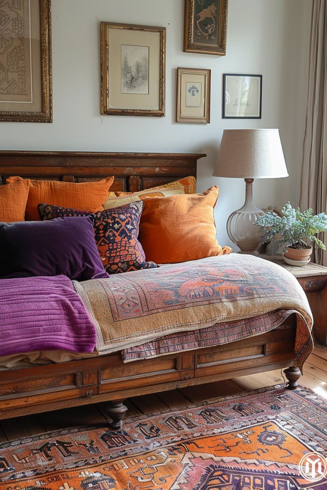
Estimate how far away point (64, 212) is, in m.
2.408
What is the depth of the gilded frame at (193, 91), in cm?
303.3
